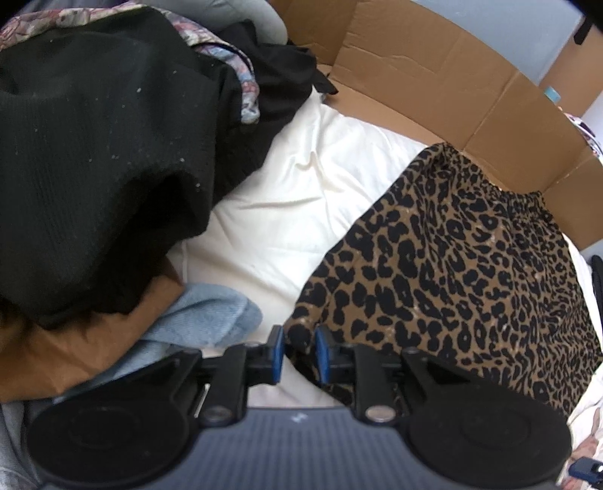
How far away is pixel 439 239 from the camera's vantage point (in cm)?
25.2

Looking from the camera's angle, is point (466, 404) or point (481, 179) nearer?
point (466, 404)

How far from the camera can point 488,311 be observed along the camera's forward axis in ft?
0.73

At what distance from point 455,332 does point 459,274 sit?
65mm

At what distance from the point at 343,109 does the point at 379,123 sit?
0.204 feet

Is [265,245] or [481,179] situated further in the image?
[481,179]

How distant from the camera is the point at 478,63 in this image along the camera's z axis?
30.3 centimetres

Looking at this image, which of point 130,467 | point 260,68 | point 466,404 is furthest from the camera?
point 260,68

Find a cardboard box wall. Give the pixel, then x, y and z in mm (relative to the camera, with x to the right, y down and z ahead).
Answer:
(433, 83), at (230, -312, 369)

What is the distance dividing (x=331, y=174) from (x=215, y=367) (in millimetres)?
236

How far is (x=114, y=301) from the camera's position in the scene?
12.0 cm

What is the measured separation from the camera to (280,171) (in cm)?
24.4

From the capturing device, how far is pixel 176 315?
0.463ft

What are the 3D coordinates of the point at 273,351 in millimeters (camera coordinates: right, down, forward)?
(-10, 33, 101)

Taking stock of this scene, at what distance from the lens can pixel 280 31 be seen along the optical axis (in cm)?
24.6

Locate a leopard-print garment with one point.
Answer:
[452, 264]

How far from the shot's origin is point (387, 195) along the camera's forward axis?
0.761 ft

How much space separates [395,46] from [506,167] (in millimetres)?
311

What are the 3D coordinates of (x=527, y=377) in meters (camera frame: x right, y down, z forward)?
(0.227, 0.113, 0.193)
